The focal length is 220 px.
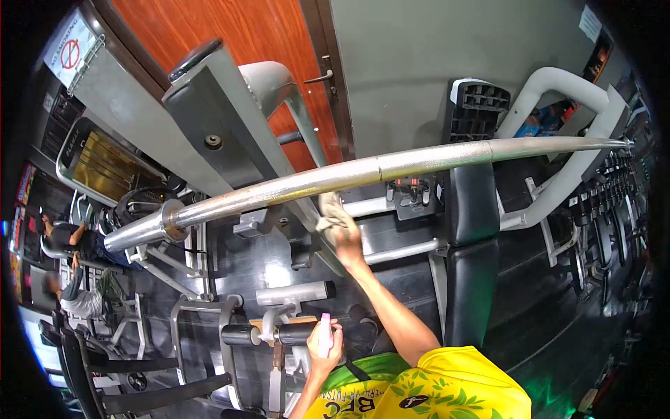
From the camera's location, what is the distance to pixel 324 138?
1056mm

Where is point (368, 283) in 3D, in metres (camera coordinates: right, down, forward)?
(0.068, 0.138, 0.408)

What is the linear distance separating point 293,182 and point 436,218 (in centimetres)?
126.7

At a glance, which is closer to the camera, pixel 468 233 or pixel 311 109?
pixel 468 233

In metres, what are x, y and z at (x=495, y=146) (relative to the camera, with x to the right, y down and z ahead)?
(0.204, -0.086, 0.205)

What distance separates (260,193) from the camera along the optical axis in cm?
24.1

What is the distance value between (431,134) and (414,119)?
17.5 cm

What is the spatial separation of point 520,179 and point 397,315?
1.794m

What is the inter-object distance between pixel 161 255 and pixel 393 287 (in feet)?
5.305

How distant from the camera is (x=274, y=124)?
93.2 cm

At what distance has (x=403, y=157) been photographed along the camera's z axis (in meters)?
0.223

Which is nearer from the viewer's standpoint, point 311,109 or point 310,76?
point 310,76

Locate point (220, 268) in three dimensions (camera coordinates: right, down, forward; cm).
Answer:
(-94.4, 44.1, 155.3)

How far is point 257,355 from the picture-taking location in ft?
4.091

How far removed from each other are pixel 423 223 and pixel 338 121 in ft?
2.742

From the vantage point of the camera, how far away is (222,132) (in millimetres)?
192

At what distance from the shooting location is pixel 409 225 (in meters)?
1.356

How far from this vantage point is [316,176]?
23.2 centimetres

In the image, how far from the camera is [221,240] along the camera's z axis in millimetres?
1596

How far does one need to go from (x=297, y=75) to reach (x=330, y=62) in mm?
147
